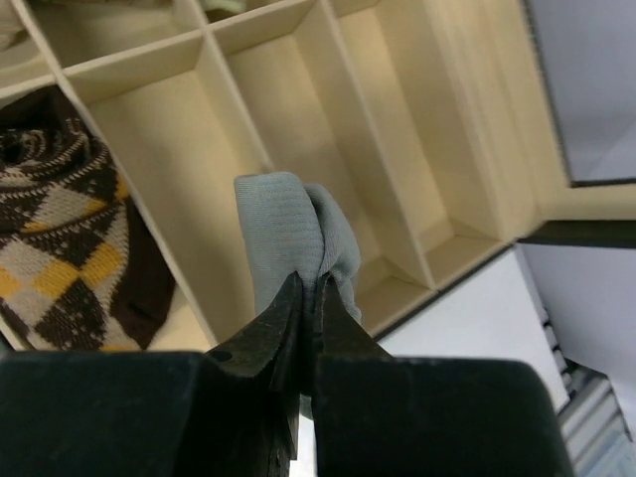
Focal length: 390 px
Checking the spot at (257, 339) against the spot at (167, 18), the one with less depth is the spot at (257, 339).
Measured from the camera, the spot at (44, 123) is 15 centimetres away.
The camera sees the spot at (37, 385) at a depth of 3 centimetres.
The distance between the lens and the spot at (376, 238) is 25 centimetres.
